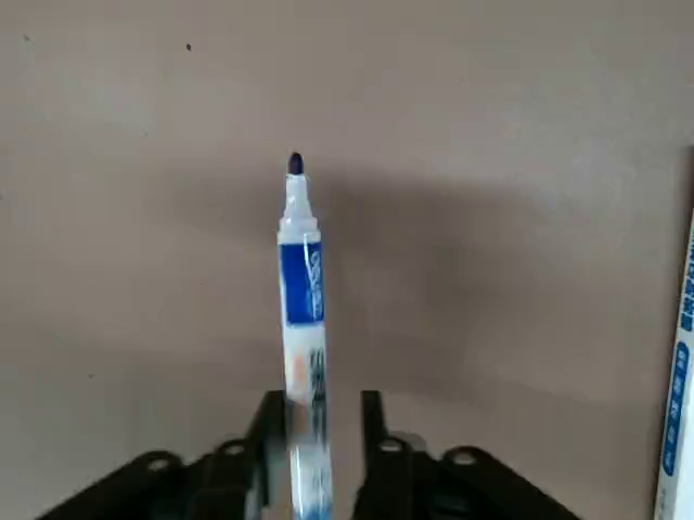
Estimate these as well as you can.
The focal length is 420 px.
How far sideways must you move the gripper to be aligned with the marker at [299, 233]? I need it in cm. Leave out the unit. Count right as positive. -0.7
